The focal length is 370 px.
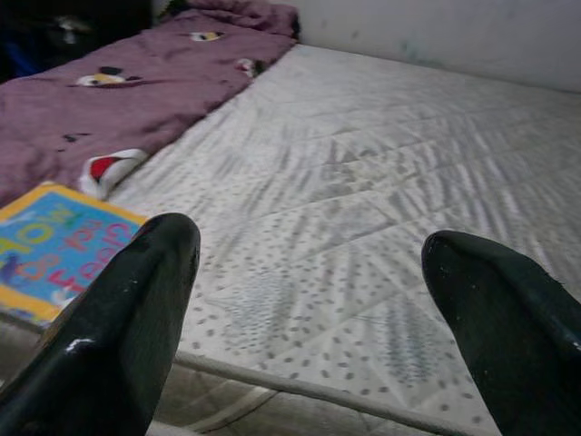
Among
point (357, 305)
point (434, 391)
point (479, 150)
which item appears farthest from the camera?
point (479, 150)

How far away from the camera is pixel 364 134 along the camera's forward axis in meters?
0.772

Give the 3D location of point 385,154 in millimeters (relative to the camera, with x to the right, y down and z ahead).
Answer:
(176, -120, 708)

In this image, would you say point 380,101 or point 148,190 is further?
point 380,101

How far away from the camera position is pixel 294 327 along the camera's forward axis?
14.45 inches

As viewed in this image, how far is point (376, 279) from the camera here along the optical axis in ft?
1.420

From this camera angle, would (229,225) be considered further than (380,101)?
No

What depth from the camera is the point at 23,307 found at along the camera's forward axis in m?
0.332

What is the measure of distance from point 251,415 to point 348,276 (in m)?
0.184

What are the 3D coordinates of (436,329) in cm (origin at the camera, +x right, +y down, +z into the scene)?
(14.9, 11.6, 38.4)

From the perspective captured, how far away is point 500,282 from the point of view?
0.069 m

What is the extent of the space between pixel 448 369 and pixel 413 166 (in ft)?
1.365

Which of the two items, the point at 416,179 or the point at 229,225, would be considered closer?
the point at 229,225

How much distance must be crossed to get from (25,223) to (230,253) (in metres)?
0.227

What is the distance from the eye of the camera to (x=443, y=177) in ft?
2.170

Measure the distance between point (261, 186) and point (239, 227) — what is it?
0.353 ft

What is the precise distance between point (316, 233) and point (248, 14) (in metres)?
1.100

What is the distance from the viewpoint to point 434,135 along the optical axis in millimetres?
814

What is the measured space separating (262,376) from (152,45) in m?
0.993

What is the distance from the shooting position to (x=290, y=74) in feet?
3.448

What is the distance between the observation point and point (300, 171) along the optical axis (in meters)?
0.623

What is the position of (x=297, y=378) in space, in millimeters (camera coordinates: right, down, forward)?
(3, 142, 325)

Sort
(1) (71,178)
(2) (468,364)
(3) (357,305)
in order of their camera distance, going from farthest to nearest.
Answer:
1. (1) (71,178)
2. (3) (357,305)
3. (2) (468,364)
